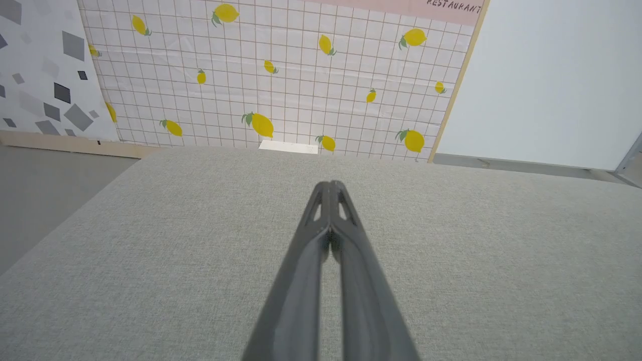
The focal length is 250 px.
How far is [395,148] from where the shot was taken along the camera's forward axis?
0.989 meters

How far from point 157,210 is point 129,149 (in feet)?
3.043

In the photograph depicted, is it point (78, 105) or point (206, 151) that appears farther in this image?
point (78, 105)

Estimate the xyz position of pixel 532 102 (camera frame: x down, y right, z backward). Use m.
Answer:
(-0.309, 0.948, -1.064)

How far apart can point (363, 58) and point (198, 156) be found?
0.634 m

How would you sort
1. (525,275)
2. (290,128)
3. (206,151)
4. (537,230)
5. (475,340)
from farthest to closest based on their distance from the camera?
1. (290,128)
2. (206,151)
3. (537,230)
4. (525,275)
5. (475,340)

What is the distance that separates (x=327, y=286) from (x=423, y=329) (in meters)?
0.087

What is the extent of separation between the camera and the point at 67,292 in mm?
201

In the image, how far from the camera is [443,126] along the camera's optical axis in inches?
36.83

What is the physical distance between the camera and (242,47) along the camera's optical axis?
799 mm

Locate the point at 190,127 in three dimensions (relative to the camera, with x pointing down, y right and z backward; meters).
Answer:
(-0.174, -0.498, -0.951)

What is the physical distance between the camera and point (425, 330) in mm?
199

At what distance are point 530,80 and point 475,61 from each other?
0.908 ft

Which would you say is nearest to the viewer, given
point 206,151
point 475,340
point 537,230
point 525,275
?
point 475,340

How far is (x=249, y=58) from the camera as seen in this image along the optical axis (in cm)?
81.8

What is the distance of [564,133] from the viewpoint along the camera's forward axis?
1140 millimetres

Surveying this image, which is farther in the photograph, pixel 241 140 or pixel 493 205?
pixel 241 140

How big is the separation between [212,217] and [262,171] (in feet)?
0.387

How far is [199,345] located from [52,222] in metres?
0.897

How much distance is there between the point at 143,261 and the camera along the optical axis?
23.4cm

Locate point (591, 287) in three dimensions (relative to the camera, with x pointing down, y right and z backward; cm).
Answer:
(12.3, 29.0, -24.4)

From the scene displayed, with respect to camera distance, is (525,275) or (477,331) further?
(525,275)

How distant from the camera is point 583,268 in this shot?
0.264 m
